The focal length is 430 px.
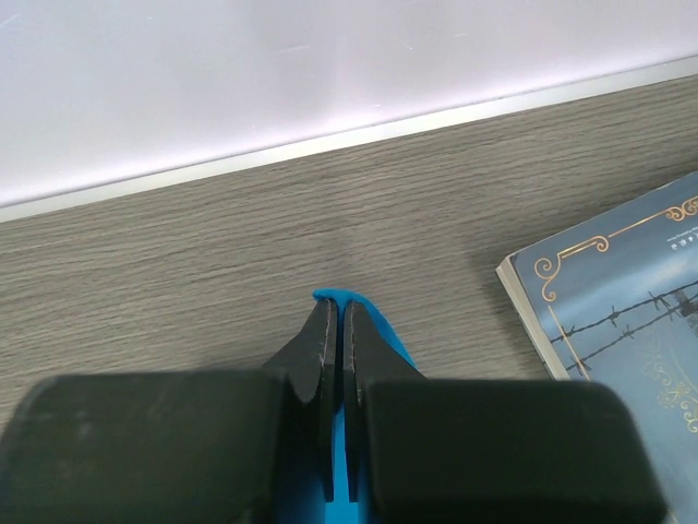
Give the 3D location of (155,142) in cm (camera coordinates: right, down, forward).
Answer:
(-10.8, -6.6, 23.6)

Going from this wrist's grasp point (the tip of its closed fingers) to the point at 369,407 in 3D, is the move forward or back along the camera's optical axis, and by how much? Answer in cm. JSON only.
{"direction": "back", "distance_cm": 11.2}

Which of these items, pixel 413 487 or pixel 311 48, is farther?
pixel 311 48

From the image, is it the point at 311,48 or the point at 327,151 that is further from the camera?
the point at 327,151

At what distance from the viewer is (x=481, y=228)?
8.67 inches

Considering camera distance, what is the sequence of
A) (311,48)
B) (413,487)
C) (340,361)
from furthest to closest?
1. (311,48)
2. (340,361)
3. (413,487)

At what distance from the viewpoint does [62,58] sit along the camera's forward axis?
19.5 cm

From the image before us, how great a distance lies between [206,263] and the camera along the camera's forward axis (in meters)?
0.23

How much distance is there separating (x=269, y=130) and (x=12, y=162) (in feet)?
0.48

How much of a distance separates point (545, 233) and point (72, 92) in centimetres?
24.7

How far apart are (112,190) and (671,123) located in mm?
312

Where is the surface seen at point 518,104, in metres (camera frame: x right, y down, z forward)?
(0.092, -0.086, 0.233)

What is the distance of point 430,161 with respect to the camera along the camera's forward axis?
232 mm

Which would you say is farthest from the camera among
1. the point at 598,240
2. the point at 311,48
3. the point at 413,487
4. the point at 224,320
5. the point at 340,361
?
the point at 224,320

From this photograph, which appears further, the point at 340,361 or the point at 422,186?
the point at 422,186

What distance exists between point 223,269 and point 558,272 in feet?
0.54

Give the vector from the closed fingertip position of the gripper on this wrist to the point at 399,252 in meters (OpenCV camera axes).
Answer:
(0.028, -0.023, 0.073)

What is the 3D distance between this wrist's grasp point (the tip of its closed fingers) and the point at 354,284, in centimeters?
7.3

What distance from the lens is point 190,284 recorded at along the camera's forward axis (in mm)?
234

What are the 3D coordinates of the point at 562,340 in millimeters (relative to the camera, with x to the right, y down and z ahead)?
(82, 30, 164)

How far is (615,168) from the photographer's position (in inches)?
8.60

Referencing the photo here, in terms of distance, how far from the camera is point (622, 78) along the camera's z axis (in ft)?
0.75

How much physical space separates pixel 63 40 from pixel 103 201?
91 mm

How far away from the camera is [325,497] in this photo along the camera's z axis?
0.248 feet

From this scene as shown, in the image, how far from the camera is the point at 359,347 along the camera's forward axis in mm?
100

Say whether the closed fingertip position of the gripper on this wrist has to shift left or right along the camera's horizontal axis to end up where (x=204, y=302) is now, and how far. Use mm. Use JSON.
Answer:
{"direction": "left", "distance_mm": 76}

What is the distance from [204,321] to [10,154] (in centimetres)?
14.2
